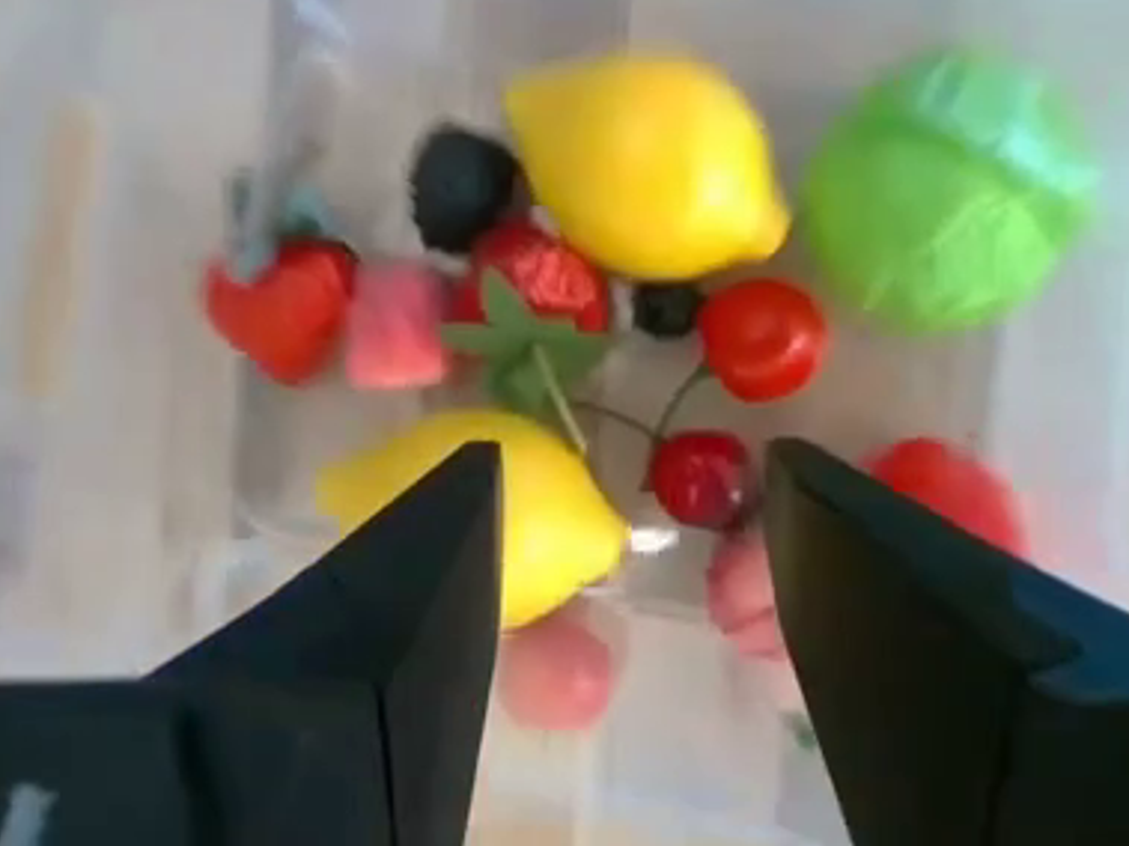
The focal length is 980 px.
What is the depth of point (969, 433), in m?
0.204
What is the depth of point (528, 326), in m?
0.198
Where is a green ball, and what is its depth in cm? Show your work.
Position in the image: (951, 192)
Edges: (819, 269), (1072, 121)
Size in pixels = √((1072 − 819)² + (269 − 121)²) = 293 px
Actual size ≈ 5.2 cm
Distance = focal length × actual size / size in pixels = 980 × 5.2 / 293 = 17.4 cm
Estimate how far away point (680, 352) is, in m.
0.213
